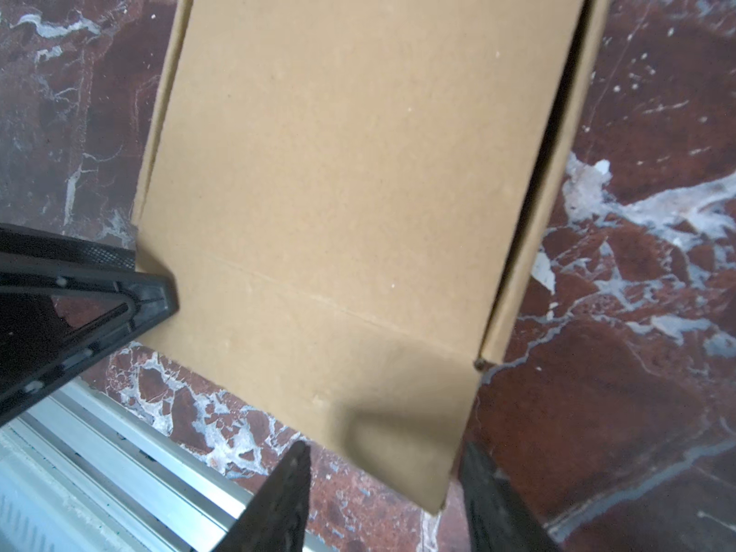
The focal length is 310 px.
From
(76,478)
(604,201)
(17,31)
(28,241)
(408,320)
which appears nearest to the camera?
(408,320)

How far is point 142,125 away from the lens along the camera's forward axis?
0.712 feet

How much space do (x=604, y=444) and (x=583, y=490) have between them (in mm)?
19

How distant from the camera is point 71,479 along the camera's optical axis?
22.7cm

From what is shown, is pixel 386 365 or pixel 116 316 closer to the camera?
pixel 386 365

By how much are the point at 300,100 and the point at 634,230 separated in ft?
0.43

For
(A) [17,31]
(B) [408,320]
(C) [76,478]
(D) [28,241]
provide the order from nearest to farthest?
(B) [408,320]
(D) [28,241]
(C) [76,478]
(A) [17,31]

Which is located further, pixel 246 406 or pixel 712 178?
pixel 246 406

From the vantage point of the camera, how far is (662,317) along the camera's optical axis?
0.11 m

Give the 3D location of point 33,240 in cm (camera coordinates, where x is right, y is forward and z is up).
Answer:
(-14.4, 14.1, 1.4)

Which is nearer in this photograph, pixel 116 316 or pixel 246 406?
pixel 116 316

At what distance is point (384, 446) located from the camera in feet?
0.33

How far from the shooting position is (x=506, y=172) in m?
0.08

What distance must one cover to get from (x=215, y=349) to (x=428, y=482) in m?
0.09

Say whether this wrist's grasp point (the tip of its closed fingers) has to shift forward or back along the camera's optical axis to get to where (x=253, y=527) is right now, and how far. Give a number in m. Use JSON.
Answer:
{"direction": "back", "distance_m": 0.030}

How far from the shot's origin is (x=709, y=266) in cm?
10.5

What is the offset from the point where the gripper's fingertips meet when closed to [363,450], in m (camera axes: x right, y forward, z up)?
(-0.004, 0.010, -0.003)

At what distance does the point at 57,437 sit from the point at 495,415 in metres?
0.31

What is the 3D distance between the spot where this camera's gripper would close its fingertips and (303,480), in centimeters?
2.2

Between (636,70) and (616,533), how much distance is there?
16.4 centimetres

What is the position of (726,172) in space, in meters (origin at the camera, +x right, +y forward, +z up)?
(0.126, 0.104, 0.034)

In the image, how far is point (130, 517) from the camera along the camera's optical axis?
204 millimetres

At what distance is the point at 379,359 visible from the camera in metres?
0.10

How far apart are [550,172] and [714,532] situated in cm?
13.0

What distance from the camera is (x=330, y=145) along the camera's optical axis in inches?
4.22

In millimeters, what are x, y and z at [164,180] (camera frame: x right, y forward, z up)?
(-85, 135, 38)

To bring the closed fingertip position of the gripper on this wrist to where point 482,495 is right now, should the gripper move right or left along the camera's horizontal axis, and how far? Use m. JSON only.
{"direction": "right", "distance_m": 0.024}
